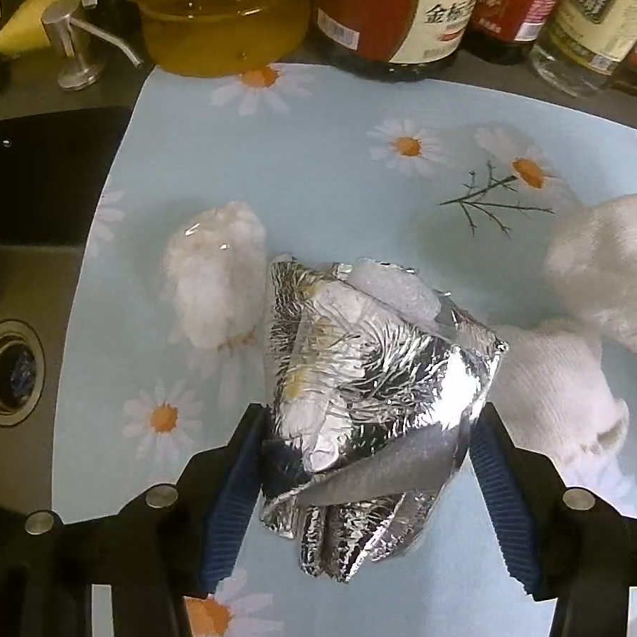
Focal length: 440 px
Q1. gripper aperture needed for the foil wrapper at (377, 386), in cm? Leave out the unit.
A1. 4.8

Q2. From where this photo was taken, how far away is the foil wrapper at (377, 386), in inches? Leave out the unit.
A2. 3.9

